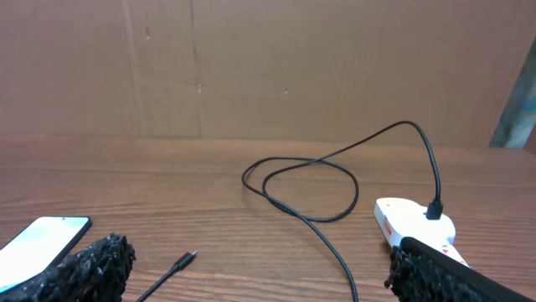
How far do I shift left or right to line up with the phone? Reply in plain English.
The TCP must translate sideways to align with the phone, by 0.272 metres left.
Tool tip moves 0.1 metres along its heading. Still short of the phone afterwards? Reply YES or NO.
YES
